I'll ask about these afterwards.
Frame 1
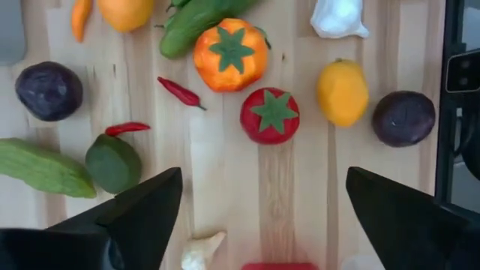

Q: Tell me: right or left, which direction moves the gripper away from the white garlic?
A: left
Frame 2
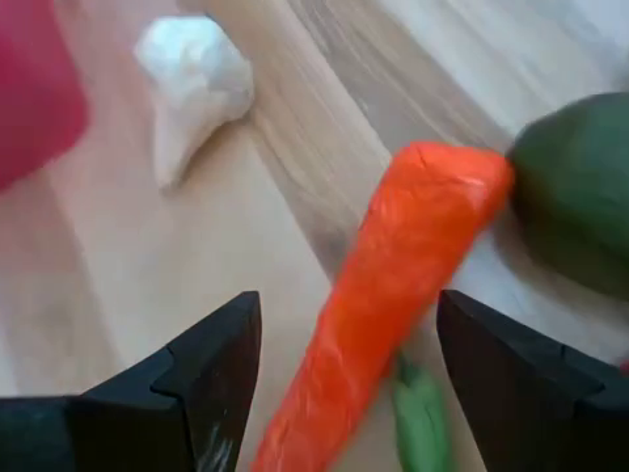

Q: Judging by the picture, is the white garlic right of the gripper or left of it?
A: left
